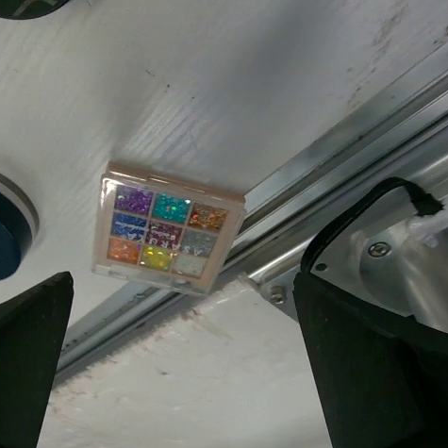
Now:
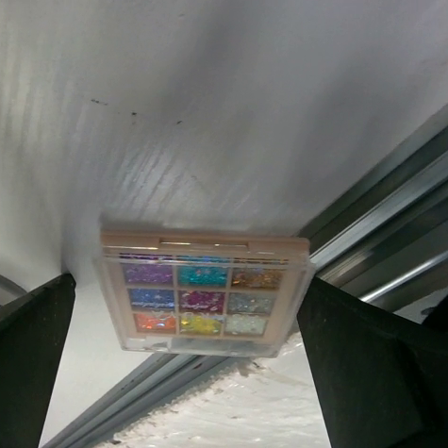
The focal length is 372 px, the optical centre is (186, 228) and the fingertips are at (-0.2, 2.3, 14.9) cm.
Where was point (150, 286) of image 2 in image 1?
[131, 213]
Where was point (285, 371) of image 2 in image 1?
[215, 319]
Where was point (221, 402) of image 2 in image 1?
[157, 352]
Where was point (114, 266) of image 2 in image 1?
[111, 189]
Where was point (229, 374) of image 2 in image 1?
[171, 321]
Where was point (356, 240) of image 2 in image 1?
[281, 220]
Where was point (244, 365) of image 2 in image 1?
[185, 312]
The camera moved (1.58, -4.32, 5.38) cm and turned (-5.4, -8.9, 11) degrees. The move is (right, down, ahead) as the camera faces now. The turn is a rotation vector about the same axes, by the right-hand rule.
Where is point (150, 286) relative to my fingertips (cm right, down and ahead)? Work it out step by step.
Match in image 1: (131, 213)
Lens distortion: small
Without the rotation = (131, 213) rotated by (5.4, 8.9, -11) degrees = (183, 183)
Disparity in y = 183 - 286 = -103 px
Pixels from centre = 183 - 228 = -45 px
Depth = (focal length * move down - pixels from centre * move ahead) / disparity = (372 * (-4.32) - (-45) * 5.38) / (-103) = (-1607.04 - (-242.1)) / (-103) = -1364.94 / (-103) = 13.3 cm
Right of the camera = (x - centre x) * depth / focal length = (150 - 186) * 13.3 / 372 = -1.3 cm
Down from the camera = (y - centre y) * depth / focal length = (286 - 228) * 13.3 / 372 = 2.1 cm
Offset = (right, down, depth) - fingertips = (-1.3, 2.1, 13.3) - (-0.2, 2.3, 14.9) = (-1.1, -0.2, -1.6) cm
Between the fingers? maybe
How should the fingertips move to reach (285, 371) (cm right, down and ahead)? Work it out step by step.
Match in image 1: (215, 319)
Lens distortion: small
Without the rotation = (215, 319) rotated by (5.4, 8.9, -11) degrees = (287, 272)
Disparity in y = 272 - 371 = -99 px
Pixels from centre = 272 - 228 = 44 px
Depth = (focal length * move down - pixels from centre * move ahead) / disparity = (372 * (-4.32) - 44 * 5.38) / (-99) = (-1607.04 - 236.72) / (-99) = -1843.76 / (-99) = 18.6 cm
Right of the camera = (x - centre x) * depth / focal length = (285 - 186) * 18.6 / 372 = 5.0 cm
Down from the camera = (y - centre y) * depth / focal length = (371 - 228) * 18.6 / 372 = 7.2 cm
Offset = (right, down, depth) - fingertips = (5.0, 7.2, 18.6) - (-0.2, 2.3, 14.9) = (5.2, 4.9, 3.7) cm
Between the fingers? no
